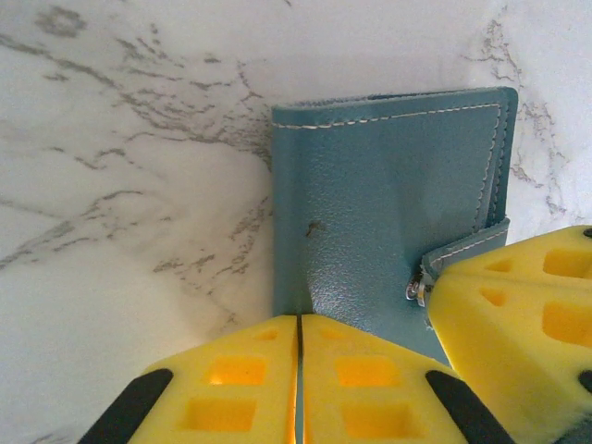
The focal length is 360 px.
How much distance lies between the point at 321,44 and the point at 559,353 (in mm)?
75

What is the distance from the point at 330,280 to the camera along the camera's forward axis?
0.089 metres

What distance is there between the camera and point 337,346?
73mm

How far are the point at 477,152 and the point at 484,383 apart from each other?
0.062 metres

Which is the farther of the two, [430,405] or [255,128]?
[255,128]

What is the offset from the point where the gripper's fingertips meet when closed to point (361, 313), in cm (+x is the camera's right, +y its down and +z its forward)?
(1.7, -0.4, 0.4)

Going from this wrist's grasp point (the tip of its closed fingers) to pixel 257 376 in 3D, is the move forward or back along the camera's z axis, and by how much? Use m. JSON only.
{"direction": "back", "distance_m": 0.027}

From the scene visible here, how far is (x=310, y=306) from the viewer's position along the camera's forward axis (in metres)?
0.088

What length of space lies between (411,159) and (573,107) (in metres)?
0.114

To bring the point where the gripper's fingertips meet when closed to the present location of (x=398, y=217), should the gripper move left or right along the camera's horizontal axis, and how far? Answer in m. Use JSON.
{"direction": "right", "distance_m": 0.026}

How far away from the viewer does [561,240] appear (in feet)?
0.290

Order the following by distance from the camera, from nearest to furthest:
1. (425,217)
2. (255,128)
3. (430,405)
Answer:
(430,405), (255,128), (425,217)

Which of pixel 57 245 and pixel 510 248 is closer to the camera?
pixel 57 245

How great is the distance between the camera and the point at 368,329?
0.339ft

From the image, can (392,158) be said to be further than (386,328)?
No

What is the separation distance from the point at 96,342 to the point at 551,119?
17.4cm

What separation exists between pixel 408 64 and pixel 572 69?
9.6 cm

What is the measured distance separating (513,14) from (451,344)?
0.100 m

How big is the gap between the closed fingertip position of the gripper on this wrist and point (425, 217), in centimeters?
4.7

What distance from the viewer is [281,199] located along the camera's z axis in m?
0.078

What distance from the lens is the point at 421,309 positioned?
0.116 meters

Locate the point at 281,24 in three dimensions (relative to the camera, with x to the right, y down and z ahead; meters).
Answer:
(-0.003, -0.038, 0.070)

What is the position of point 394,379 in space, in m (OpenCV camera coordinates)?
(0.018, 0.028, 0.064)

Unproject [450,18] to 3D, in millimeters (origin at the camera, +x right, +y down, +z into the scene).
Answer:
(41, -54, 95)

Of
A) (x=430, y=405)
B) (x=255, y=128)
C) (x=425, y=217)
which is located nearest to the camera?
(x=430, y=405)

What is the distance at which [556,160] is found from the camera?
6.26 inches

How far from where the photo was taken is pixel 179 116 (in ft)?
0.215
